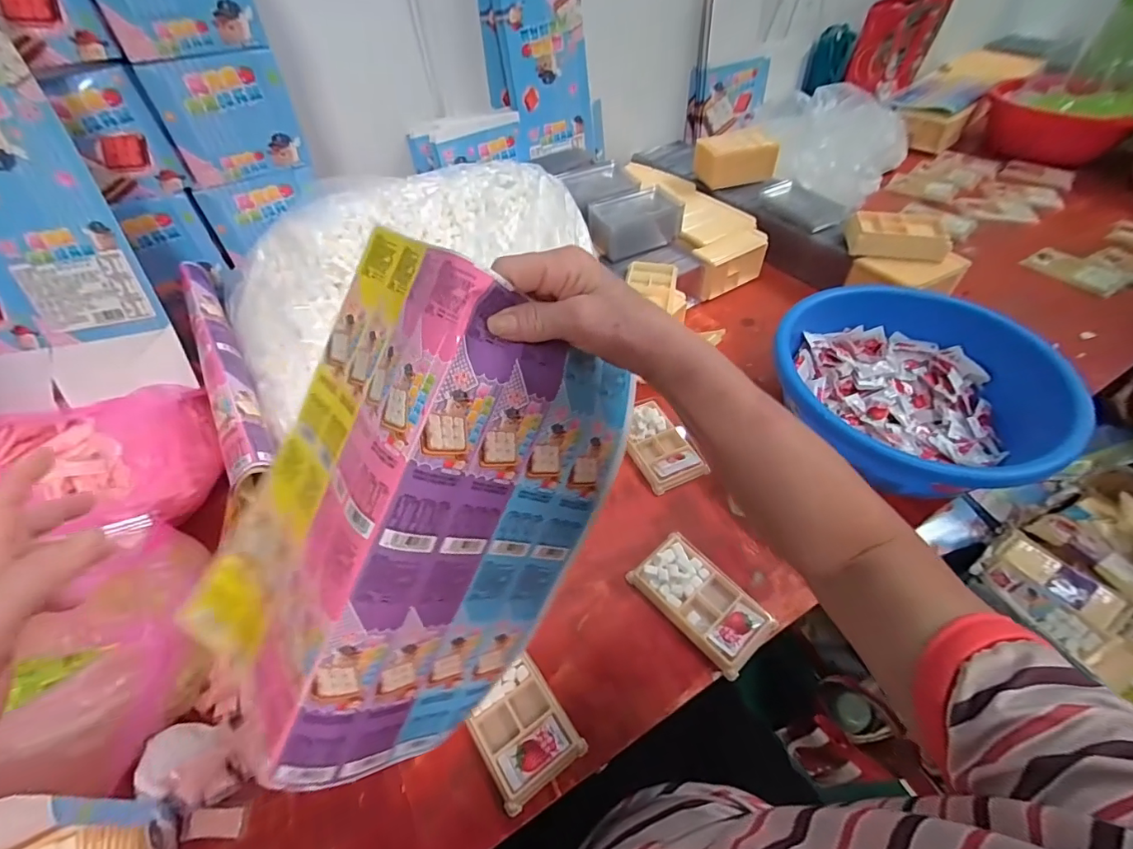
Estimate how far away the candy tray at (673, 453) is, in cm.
63.2
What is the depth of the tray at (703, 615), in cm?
50.5
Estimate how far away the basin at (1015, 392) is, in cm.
59.6
